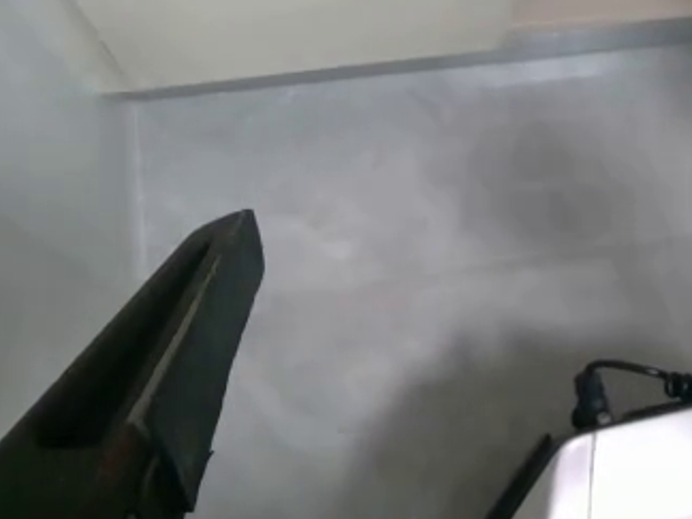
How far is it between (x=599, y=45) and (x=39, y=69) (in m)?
0.62

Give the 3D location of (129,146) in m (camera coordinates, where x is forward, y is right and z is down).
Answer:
(0.850, -0.242, -0.129)

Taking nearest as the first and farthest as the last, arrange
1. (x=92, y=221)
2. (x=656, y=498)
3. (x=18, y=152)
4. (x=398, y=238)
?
(x=656, y=498) < (x=18, y=152) < (x=92, y=221) < (x=398, y=238)

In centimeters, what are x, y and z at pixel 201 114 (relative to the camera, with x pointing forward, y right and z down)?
(88.1, -16.9, -17.5)

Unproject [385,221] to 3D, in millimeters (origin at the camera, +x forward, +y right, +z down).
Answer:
(836, 49, -46)

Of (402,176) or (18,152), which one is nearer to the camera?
(18,152)

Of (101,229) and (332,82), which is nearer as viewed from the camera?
(101,229)

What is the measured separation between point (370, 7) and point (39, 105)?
0.30 metres

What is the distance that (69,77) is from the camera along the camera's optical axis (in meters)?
0.70

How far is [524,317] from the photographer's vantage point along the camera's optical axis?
79.1 cm

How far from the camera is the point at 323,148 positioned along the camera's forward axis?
34.07 inches

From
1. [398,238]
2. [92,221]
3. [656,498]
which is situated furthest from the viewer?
[398,238]

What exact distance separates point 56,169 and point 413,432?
0.43m

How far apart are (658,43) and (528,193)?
0.28m

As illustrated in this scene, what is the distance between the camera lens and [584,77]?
0.88 m

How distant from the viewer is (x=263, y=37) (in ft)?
2.32

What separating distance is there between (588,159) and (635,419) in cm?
42.4

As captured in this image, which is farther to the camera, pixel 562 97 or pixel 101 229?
pixel 562 97

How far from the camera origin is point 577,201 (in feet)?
2.72

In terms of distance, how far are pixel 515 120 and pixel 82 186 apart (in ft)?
1.63

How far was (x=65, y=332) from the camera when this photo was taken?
0.63m

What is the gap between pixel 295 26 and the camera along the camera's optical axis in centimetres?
69.5

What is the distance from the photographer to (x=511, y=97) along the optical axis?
2.872 feet
